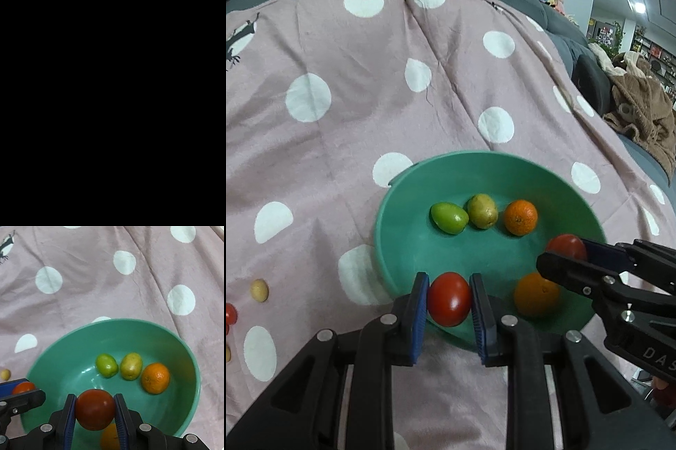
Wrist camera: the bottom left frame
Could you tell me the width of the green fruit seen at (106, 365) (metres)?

0.033m.

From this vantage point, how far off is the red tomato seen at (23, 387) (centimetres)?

14.7cm.

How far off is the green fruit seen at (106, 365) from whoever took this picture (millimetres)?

243mm.

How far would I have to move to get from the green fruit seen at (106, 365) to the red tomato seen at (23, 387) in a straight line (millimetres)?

134mm.

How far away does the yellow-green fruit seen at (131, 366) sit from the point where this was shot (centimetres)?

22.4cm.

